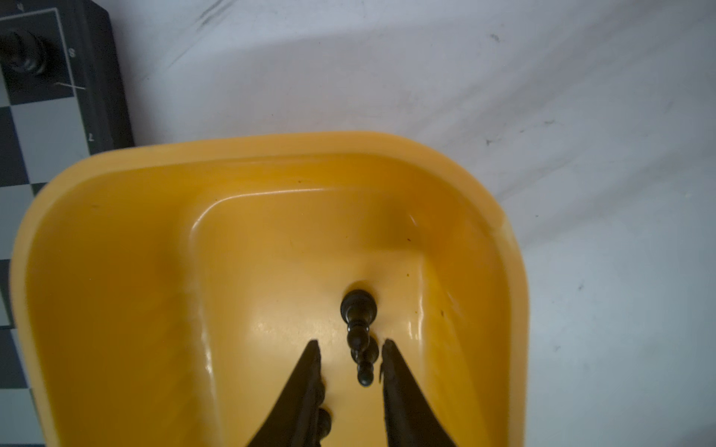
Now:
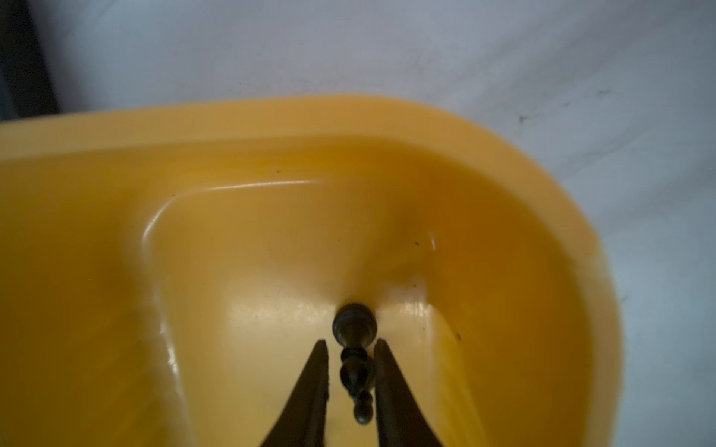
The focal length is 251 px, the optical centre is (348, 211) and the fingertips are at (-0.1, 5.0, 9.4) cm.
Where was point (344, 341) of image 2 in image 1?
[349, 318]
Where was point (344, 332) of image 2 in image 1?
[349, 310]
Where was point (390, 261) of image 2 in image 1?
[387, 254]
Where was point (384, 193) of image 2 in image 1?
[382, 199]
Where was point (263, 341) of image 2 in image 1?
[282, 321]
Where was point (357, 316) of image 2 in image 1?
[360, 298]
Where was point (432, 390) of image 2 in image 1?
[423, 366]
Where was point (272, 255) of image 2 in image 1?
[292, 249]
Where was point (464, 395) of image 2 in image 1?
[448, 363]
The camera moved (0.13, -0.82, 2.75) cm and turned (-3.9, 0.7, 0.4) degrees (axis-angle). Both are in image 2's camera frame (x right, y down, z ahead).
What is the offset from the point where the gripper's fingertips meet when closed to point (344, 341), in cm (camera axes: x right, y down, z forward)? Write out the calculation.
In image 1: (349, 318)
Lens distortion: small
Corrected for the turn = (349, 318) rotated by (3.9, -0.7, -0.4) degrees = (347, 298)
Disparity in y = 298 − 341 = -43 px
Pixels from centre = 298 − 211 = 87 px
Depth = (focal length × move down − pixels from centre × move ahead) / disparity = (251 × (-0.82) − 87 × 2.75) / (-43) = (-205.82 − 239.25) / (-43) = -445.07 / (-43) = 10.4 cm
Right of the camera ≈ -0.2 cm
Down from the camera ≈ 5.0 cm
Offset = (right, down, depth) − fingertips = (-0.2, 5.0, 10.4) − (-0.1, 5.0, 9.4) = (-0.1, 0.0, 1.0) cm
Between the fingers? maybe
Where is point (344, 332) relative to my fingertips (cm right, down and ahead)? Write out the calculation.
In image 1: (349, 310)
Lens distortion: small
Corrected for the turn = (349, 310) rotated by (3.9, -0.7, -0.4) degrees = (347, 291)
Disparity in y = 291 − 332 = -41 px
Pixels from centre = 291 − 211 = 80 px
Depth = (focal length × move down − pixels from centre × move ahead) / disparity = (251 × (-0.82) − 80 × 2.75) / (-41) = (-205.82 − 220) / (-41) = -425.82 / (-41) = 10.4 cm
Right of the camera ≈ -0.2 cm
Down from the camera ≈ 4.7 cm
Offset = (right, down, depth) − fingertips = (-0.2, 4.7, 10.4) − (-0.1, 5.0, 9.4) = (-0.1, -0.3, 1.0) cm
Between the fingers? maybe
